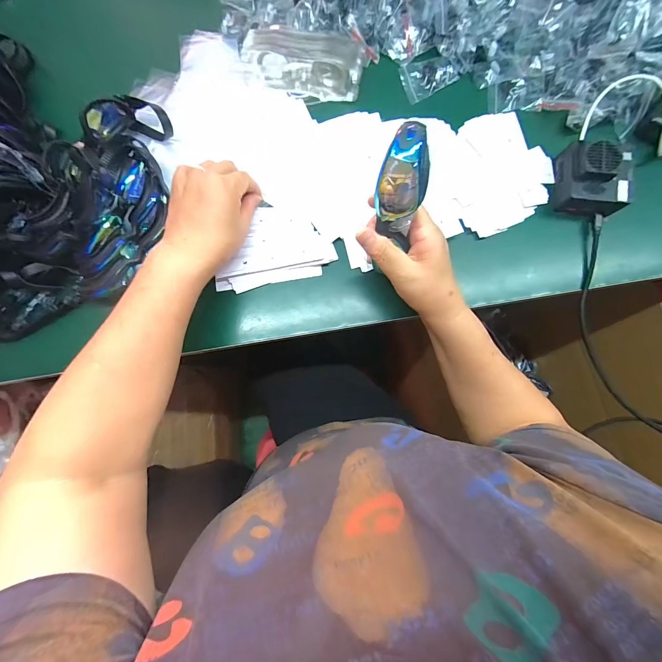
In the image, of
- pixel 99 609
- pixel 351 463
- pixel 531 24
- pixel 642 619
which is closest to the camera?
pixel 642 619

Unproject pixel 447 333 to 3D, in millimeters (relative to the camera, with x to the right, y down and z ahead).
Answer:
(122, 3, 312)

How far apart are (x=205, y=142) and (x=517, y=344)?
89.6 centimetres

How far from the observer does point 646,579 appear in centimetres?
13.1

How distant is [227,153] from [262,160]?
0.050m

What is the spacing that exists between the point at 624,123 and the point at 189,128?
57.9 centimetres

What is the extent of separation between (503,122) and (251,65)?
347 millimetres

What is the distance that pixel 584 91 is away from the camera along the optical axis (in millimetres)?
375

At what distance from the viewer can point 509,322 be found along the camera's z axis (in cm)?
86.1

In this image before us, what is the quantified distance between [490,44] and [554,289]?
33.6cm

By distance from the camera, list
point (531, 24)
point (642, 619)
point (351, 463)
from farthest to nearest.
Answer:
point (531, 24) → point (351, 463) → point (642, 619)

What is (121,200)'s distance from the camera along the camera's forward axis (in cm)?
36.2

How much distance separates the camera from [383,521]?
21.4 cm

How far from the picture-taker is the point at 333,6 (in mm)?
405

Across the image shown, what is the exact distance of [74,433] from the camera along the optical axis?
231 millimetres

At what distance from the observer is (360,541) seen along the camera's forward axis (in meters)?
0.203

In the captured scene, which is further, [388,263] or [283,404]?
[283,404]

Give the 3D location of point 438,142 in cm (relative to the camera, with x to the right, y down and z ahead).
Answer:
(14.3, -25.0, 39.3)

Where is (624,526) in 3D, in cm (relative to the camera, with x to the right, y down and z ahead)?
(15.3, 10.1, 15.4)

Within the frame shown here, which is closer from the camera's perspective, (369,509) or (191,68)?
(369,509)

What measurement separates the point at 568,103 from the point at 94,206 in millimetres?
593

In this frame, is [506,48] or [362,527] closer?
[362,527]

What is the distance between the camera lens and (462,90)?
0.405 metres
